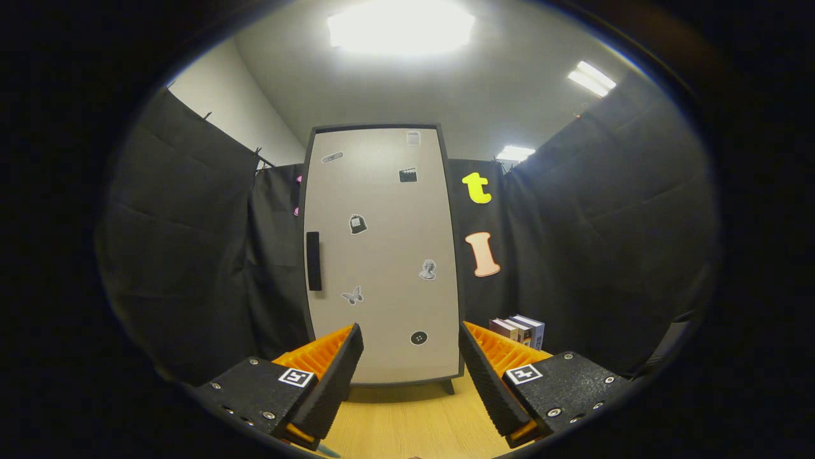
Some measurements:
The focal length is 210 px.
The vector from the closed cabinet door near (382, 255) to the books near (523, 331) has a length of 48.4 centimeters.
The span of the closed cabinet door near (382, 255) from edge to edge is 33.4 centimeters.
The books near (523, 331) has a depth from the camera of 49.8 centimeters.
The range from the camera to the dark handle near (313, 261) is 41.4 centimeters.
